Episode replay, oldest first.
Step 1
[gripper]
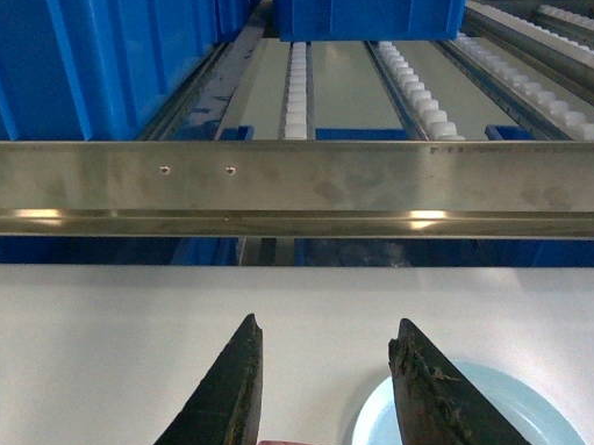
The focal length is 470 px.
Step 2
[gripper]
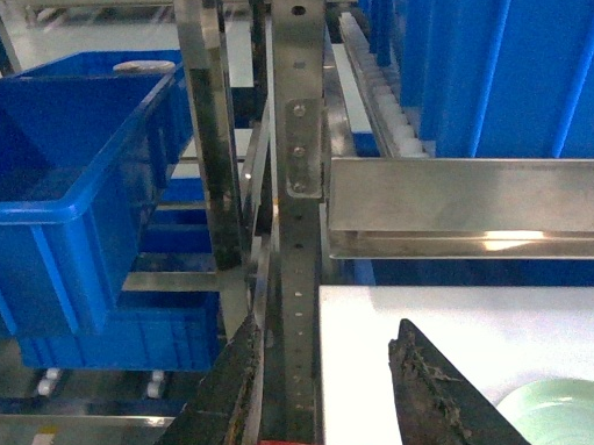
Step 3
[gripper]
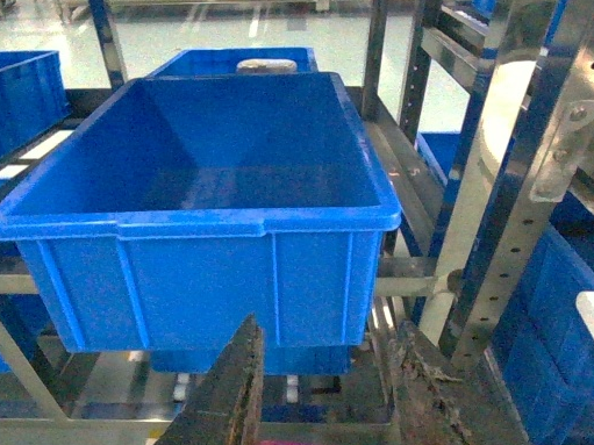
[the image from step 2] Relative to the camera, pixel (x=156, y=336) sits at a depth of 34.9 inches.
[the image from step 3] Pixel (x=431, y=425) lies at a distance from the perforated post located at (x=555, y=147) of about 20.3 inches.
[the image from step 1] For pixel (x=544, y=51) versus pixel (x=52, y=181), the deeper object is pixel (x=544, y=51).
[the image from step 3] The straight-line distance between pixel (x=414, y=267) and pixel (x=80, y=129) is 18.1 inches.
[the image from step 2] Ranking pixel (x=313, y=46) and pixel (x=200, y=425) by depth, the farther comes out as pixel (x=313, y=46).
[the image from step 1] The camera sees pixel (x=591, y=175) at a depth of 15.6 inches.
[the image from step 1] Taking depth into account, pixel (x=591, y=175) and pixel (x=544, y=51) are 15.7 inches apart.
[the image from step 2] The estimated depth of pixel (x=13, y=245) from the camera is 15.6 inches.
